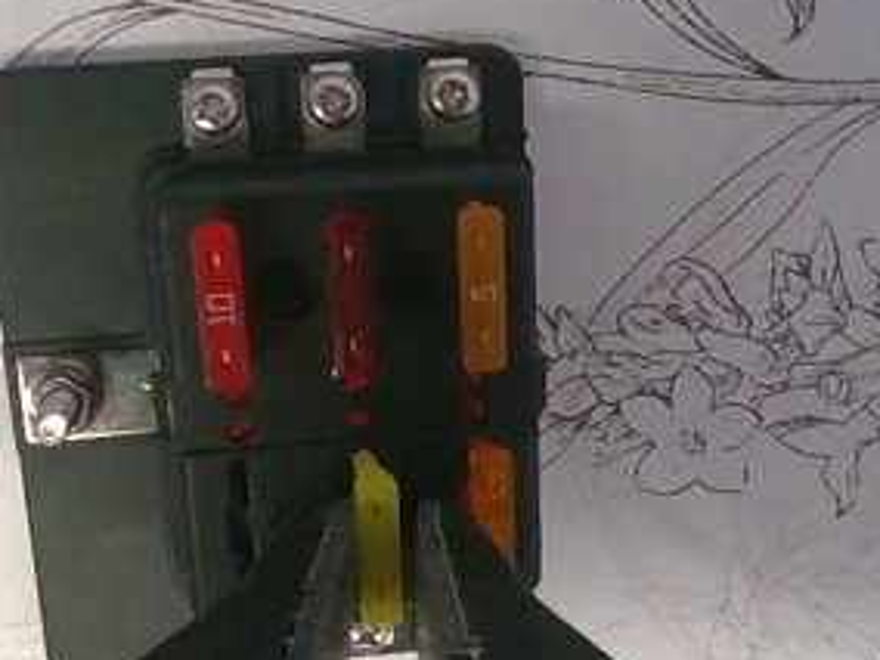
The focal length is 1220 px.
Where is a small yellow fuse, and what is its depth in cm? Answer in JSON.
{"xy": [376, 497], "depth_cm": 14.9}
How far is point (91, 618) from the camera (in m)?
0.173
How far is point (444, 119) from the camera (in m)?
0.154
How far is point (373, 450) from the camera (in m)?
0.152
